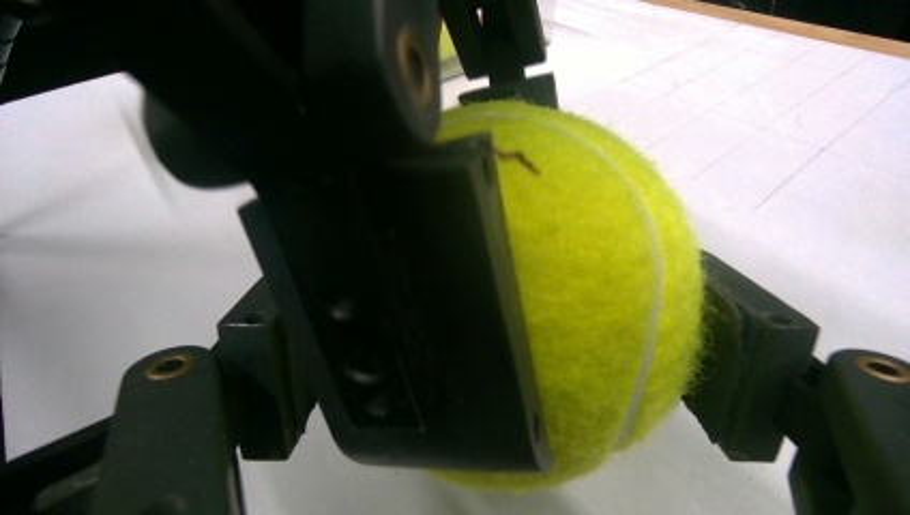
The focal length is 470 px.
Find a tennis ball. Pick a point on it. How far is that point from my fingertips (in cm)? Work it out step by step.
Where the fingertips would meet: at (491, 284), depth: about 11.2 cm
Tennis ball: at (602, 241), depth: about 5.0 cm
Forward = object depth - fingertip depth = 5.0 - 11.2 = -6.2 cm
Right of the fingertips: about 0.7 cm
Down from the fingertips: about -0.8 cm
Total distance = sqrt(forward^2 + right^2 + down^2) = sqrt((-6.2)^2 + 0.7^2 + (-0.8)^2) = 6.3 cm
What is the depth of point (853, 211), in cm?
19.9
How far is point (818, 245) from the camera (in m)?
0.185
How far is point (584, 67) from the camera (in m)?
0.315
